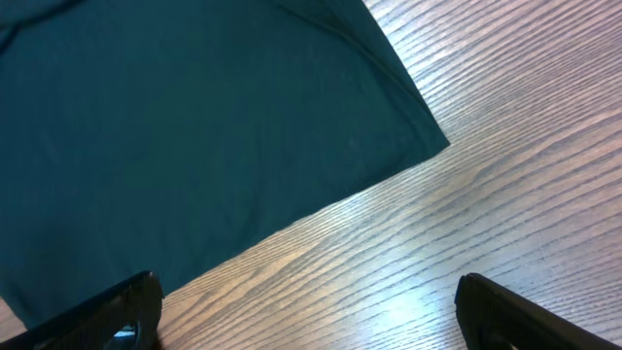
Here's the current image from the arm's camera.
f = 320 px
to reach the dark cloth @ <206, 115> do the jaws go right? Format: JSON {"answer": false}
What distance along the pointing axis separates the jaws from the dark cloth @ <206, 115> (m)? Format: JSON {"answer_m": 0.249}
